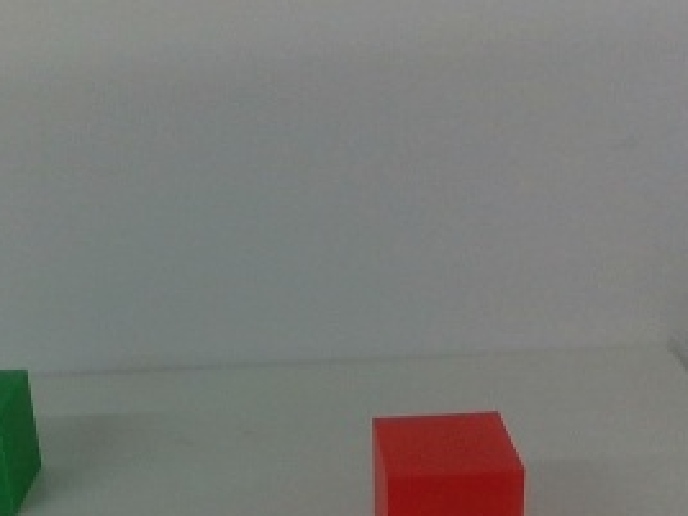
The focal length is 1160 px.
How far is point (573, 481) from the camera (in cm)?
51.8
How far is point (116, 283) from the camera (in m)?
0.65
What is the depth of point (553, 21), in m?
0.58
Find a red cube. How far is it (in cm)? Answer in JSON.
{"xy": [447, 458], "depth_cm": 42.7}
